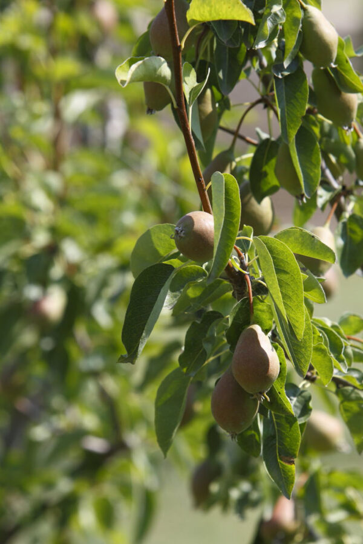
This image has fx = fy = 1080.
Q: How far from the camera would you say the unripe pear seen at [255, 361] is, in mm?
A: Approx. 785 mm.
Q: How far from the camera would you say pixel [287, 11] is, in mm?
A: Approx. 889 mm.
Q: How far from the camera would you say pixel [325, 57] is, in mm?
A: Approx. 895 mm.
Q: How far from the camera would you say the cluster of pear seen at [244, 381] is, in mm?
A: Approx. 795 mm.
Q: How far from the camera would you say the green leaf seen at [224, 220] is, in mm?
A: Approx. 792 mm.
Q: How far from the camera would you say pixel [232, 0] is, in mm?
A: Approx. 819 mm.
